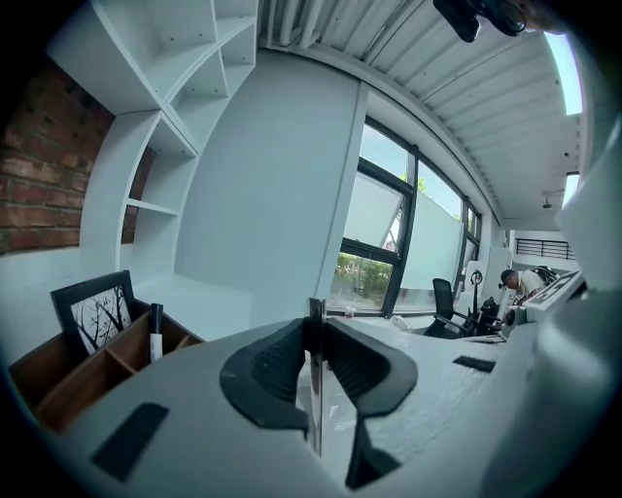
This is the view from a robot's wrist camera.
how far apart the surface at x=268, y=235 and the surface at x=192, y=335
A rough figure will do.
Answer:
72 cm
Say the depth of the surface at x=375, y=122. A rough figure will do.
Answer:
134 cm
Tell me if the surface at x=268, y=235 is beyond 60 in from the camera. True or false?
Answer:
false
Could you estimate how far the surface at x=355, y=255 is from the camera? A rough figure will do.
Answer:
139 cm
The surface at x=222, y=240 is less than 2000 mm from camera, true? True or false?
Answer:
true
